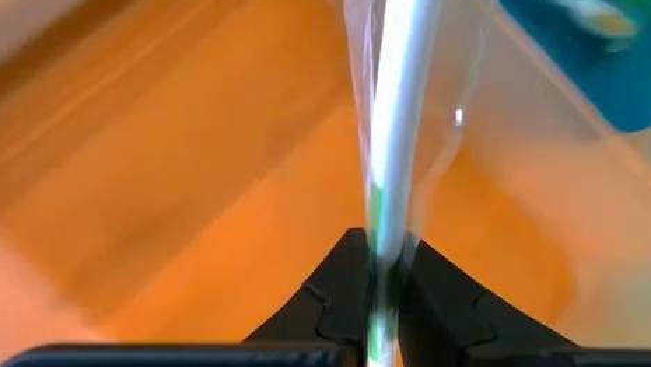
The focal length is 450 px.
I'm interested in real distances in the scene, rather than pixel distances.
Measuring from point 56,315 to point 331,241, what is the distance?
111mm

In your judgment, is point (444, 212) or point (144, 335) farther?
point (444, 212)

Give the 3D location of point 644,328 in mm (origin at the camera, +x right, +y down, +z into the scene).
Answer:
(132, 60, 183)

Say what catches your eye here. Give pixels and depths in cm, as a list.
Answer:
- green-and-white toothbrush (403,79): 9.3 cm

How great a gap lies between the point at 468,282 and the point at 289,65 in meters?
0.153

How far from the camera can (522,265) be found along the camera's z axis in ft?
0.705

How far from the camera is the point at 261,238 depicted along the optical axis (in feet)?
0.636

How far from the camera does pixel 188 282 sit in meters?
0.186

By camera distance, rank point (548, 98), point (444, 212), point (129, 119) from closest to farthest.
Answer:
point (548, 98) < point (129, 119) < point (444, 212)

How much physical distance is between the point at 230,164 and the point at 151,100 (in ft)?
0.139

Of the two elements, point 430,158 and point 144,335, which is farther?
point 430,158

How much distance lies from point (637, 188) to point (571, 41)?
104 mm

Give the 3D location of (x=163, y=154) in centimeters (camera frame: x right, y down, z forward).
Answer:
(-6.8, -1.2, 19.1)

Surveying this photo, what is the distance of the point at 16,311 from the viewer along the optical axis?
0.172 m

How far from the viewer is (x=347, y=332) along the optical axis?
0.061 m

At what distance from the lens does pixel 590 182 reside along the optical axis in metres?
0.178

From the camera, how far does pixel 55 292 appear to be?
0.577 feet

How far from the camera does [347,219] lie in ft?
0.663
